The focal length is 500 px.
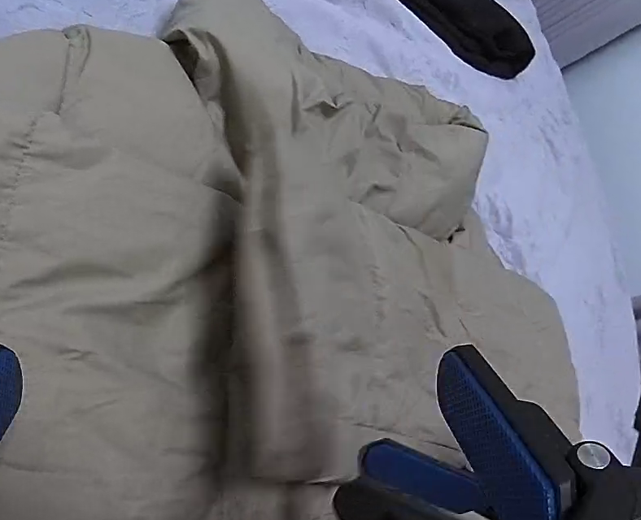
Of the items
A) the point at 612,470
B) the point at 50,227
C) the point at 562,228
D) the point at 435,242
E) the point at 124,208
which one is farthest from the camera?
the point at 562,228

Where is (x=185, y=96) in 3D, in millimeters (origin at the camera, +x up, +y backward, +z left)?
(73, -209, 59)

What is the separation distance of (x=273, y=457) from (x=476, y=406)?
10.5 centimetres

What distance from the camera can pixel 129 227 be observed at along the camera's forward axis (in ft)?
0.55

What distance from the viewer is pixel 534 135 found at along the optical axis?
0.69m

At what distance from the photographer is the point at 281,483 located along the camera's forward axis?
0.19 metres

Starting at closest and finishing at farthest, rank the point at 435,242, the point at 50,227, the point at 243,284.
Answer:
the point at 50,227 < the point at 243,284 < the point at 435,242

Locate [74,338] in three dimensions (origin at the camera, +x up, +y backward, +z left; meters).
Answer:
(-0.027, -0.145, 0.077)

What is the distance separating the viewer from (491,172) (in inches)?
20.38

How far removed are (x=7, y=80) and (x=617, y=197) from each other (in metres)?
1.62

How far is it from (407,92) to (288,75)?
0.493 ft

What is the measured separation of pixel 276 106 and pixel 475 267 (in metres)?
0.18

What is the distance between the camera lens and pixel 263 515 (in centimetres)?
17.9

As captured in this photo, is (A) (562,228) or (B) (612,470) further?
(A) (562,228)

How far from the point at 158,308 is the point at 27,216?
56 millimetres

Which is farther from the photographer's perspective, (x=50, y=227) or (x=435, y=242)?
(x=435, y=242)

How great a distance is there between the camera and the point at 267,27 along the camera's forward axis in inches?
9.33

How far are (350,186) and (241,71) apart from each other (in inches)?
3.35

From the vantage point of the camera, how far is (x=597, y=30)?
1.38 metres

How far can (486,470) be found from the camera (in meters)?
0.09

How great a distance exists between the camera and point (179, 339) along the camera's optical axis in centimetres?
17.4

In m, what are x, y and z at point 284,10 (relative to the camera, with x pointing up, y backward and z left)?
(0.187, -0.345, 0.022)

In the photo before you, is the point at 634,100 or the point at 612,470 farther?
the point at 634,100
